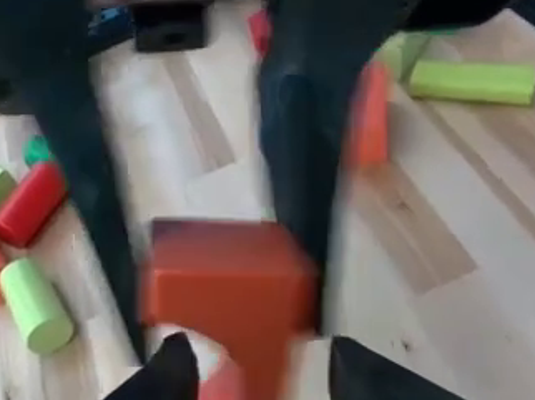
If the arm picks up objects in order from the right of the image to the left, which does it grab first, the orange block at x=228, y=284 or the green block at x=494, y=83?
A. the green block
B. the orange block
Answer:
A.
Would the green block at x=494, y=83 survive a crop that discards everything to the left of the gripper?
A. no
B. yes
Answer:
B.
Does the orange block at x=228, y=284 fall short of being as far from the camera as the green block at x=494, y=83?
A. yes
B. no
Answer:
A.
Suppose a radar at the camera lens pinged once. Would the echo off the orange block at x=228, y=284 arrive before the echo off the green block at x=494, y=83?
A. yes
B. no
Answer:
A.
In image coordinates where y increases downward, which object has the bigger y value: the green block at x=494, y=83 or the orange block at x=228, y=284?
A. the orange block
B. the green block
Answer:
A.
